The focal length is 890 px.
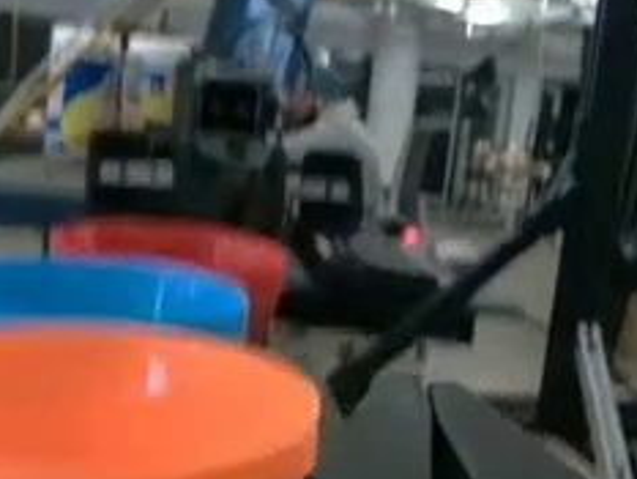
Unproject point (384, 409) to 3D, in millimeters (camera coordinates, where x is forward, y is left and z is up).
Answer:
(96, -7, -18)

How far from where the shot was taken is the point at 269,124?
63.4 cm

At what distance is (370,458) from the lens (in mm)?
81

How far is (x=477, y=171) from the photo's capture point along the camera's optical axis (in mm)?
4713

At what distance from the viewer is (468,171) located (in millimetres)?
4719

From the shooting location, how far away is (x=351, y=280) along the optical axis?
0.994 m

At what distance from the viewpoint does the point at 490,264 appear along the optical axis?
793 mm

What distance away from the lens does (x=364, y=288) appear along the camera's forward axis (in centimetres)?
99.4

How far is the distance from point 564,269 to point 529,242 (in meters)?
0.041

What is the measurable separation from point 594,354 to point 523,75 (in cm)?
406.3

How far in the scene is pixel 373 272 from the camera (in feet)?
3.283

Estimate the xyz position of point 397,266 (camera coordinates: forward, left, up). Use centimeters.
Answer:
(102.6, -9.3, -3.2)
